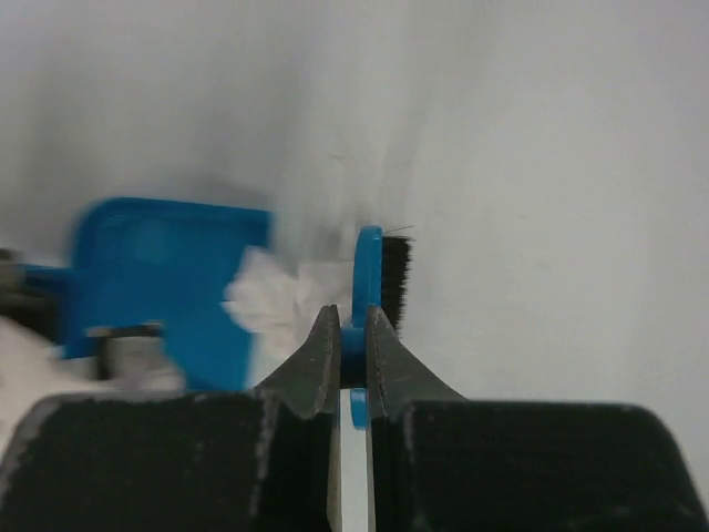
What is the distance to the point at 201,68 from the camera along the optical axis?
0.877ft

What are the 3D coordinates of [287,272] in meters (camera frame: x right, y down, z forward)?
(-0.042, 0.006, 0.270)

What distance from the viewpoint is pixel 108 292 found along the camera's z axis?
0.277m

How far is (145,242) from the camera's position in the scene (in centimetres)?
27.5

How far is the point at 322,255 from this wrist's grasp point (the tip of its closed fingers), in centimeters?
12.4

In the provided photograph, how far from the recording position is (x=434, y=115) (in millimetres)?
264

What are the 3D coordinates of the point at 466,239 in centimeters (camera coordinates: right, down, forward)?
(6.8, -1.4, 26.7)

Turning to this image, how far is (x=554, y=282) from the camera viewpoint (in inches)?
10.52

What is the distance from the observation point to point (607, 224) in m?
0.264

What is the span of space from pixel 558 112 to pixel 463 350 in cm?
15.6

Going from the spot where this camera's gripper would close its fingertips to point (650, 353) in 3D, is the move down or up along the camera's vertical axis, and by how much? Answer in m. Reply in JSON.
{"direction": "down", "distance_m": 0.040}

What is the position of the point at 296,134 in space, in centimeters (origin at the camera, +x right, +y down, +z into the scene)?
(-3.6, -7.8, 26.7)

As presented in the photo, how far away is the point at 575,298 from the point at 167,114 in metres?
0.276

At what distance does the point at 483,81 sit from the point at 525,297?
0.439ft

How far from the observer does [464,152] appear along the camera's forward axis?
0.265 metres

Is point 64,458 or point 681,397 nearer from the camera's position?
point 64,458

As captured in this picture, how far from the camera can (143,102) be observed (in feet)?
0.884

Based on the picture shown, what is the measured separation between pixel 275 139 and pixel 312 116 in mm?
27

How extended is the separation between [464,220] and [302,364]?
0.637ft

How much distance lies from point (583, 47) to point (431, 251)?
0.152 m

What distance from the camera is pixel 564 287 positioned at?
26.7cm

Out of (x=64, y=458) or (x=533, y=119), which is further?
(x=533, y=119)

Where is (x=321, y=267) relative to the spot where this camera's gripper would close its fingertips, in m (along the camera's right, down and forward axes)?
(-0.020, -0.014, 0.118)

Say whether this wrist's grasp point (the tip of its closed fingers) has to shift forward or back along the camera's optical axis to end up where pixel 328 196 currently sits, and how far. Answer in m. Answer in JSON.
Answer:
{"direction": "forward", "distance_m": 0.118}

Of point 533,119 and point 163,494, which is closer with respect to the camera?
point 163,494
